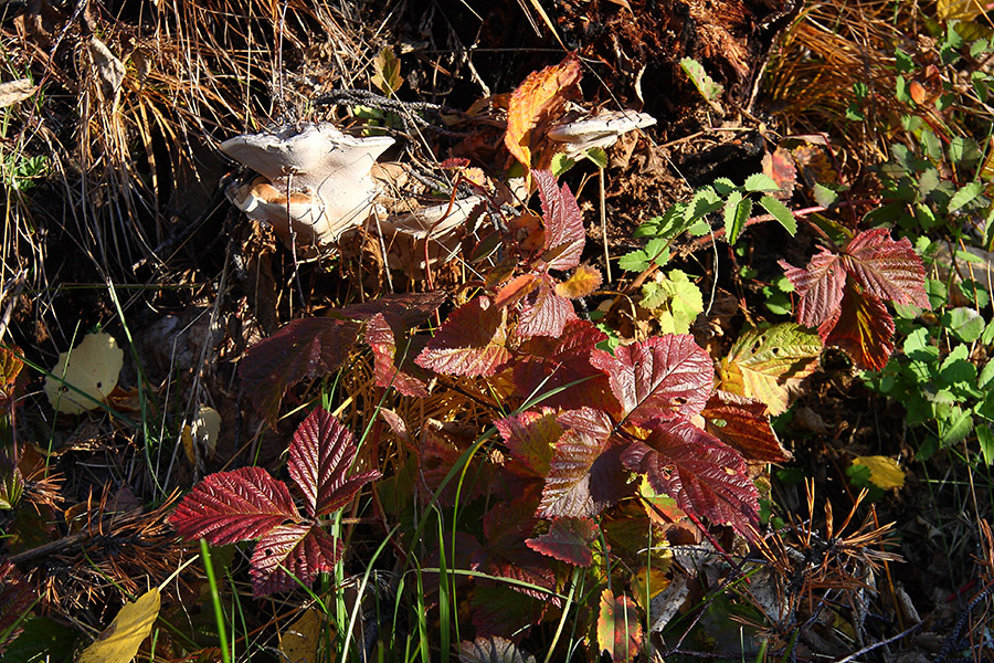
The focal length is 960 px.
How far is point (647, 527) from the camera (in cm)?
52.3
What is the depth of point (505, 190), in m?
0.627
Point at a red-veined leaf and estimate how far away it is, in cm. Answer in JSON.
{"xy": [234, 507], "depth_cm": 49.1}
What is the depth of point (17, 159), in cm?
65.6
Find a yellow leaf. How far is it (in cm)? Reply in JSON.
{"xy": [85, 374], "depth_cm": 64.0}
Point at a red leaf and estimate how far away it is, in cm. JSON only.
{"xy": [697, 474], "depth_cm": 47.4}
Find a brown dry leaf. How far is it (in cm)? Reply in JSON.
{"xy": [539, 106], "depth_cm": 60.0}
